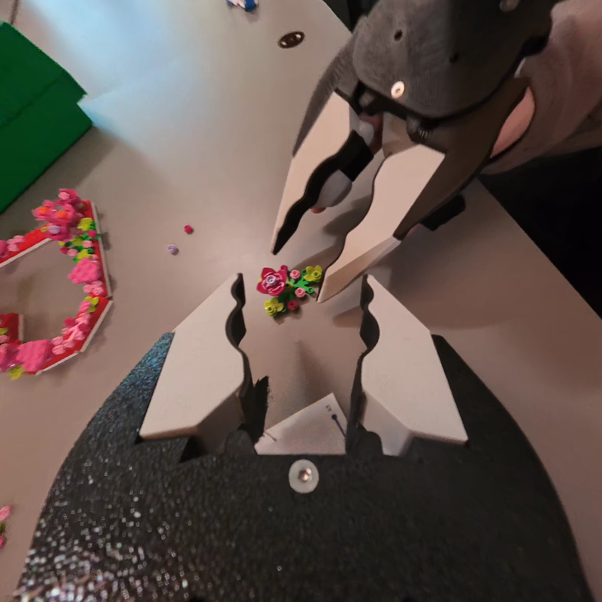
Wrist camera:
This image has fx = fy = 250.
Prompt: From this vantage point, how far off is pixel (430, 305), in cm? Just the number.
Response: 17.6

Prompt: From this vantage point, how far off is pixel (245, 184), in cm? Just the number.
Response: 25.0

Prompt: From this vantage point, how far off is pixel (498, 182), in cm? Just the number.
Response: 20.2

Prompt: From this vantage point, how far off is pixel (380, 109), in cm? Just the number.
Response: 13.7

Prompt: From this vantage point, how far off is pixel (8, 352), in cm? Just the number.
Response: 20.4

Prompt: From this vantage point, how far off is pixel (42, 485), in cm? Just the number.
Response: 18.4

